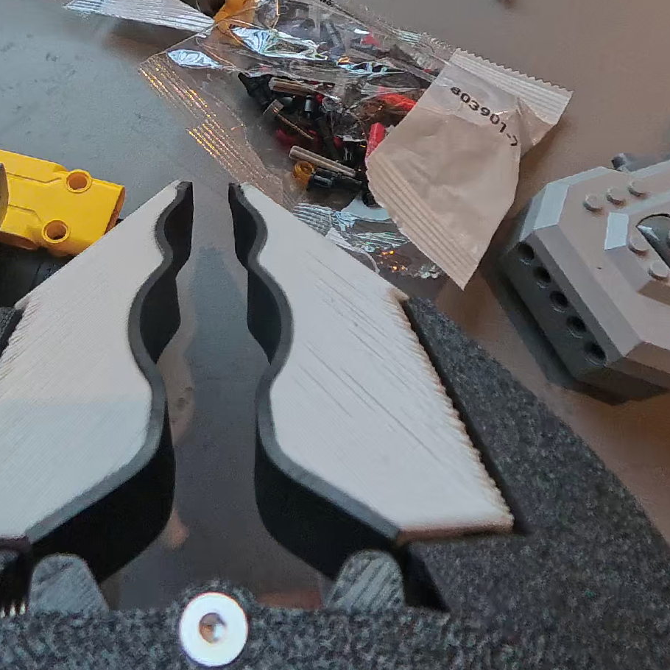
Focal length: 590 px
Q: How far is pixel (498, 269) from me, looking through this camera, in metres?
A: 0.208
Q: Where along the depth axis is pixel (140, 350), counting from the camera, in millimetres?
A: 85
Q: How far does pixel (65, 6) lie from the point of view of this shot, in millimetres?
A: 204
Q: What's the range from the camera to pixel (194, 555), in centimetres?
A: 15.5
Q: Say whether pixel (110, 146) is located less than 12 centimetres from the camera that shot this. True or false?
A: false
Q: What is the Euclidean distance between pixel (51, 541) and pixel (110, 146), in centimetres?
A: 16.0
